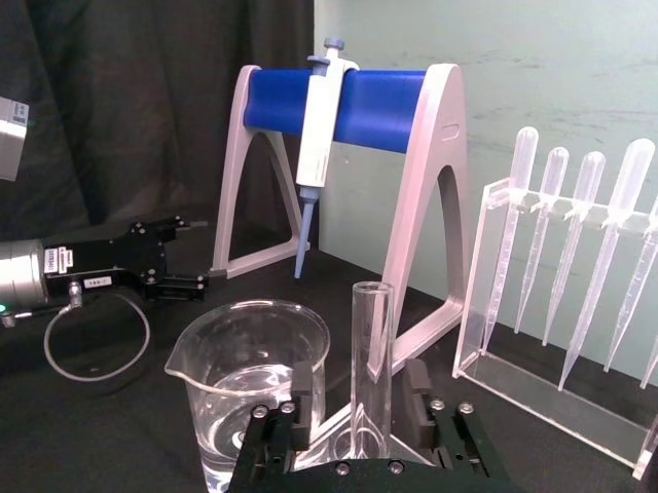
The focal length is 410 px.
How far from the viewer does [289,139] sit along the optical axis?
893 millimetres

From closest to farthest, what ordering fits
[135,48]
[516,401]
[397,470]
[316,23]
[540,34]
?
[397,470] → [516,401] → [540,34] → [135,48] → [316,23]

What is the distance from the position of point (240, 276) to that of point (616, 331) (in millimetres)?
440

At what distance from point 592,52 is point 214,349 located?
63.6cm

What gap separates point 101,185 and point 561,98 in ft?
2.596

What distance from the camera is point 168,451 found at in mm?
314

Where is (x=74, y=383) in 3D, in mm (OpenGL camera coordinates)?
(-238, -128, -377)

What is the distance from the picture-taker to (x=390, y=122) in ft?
1.164

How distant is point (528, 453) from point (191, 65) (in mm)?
794

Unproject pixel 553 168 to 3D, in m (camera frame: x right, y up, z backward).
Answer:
(0.162, 0.057, -0.289)

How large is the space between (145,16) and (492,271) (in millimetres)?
708

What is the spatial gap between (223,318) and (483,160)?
0.600 meters

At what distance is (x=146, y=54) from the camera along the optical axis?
71.2cm

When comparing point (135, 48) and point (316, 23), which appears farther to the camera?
point (316, 23)

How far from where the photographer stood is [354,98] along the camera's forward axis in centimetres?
38.0

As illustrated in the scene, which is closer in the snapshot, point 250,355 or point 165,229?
point 250,355

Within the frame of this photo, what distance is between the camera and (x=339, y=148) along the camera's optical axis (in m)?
0.943

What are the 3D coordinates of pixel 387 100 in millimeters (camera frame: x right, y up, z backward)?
(52, 130, -356)

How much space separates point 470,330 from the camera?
0.372m

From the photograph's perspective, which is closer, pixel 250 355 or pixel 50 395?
pixel 250 355

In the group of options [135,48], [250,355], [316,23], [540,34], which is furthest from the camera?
[316,23]

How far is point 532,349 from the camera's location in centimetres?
42.5

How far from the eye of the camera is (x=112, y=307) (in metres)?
0.488
